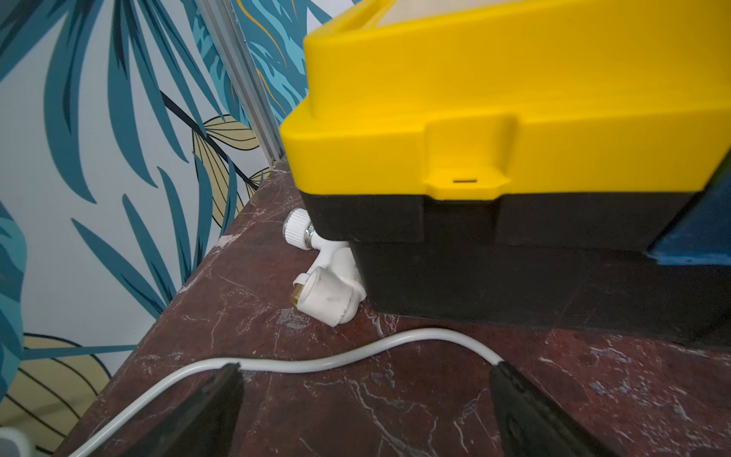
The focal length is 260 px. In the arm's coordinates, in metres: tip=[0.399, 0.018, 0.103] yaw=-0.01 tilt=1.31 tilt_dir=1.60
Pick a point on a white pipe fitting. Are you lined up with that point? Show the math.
White pipe fitting: pixel (328, 294)
Going straight down, the gripper lands at: (384, 436)
Error right in the picture ≈ -0.033 m
Error up in the picture ≈ 0.071 m
Picture right, in the arm's axes = (cos(yaw), sin(yaw)) = (cos(-0.01), sin(-0.01)) = (1.000, -0.010)
Picture up, in the arm's axes = (-sin(yaw), cos(yaw)) = (0.010, 1.000)
Move = error right × picture right + error up × picture up = -0.033 × (1.000, -0.010) + 0.071 × (0.010, 1.000) = (-0.032, 0.071) m
New position = tip + move = (0.399, 0.018) + (-0.032, 0.071) = (0.367, 0.089) m
Length of the move = √((-0.032)² + 0.071²) = 0.078 m
Lined up (within 0.02 m)? 0.078 ≥ 0.02, so no
